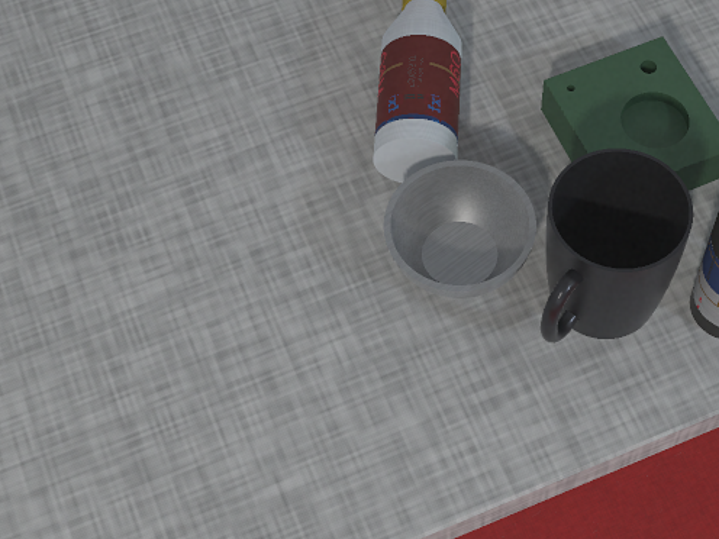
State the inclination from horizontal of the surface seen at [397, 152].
90 degrees
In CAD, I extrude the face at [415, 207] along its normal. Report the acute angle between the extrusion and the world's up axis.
63 degrees
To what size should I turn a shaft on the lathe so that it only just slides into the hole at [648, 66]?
1 cm
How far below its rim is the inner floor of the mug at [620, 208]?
10 cm
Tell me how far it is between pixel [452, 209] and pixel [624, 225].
11 cm
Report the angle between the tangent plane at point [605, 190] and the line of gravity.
3 degrees
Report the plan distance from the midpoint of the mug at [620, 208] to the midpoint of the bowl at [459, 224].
9 cm
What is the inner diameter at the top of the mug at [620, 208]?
8 cm
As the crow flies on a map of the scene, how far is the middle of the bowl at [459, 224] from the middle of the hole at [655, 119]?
15 cm
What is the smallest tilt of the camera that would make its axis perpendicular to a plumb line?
61 degrees
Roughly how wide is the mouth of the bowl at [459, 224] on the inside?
8 cm
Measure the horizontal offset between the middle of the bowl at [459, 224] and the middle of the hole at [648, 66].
18 cm
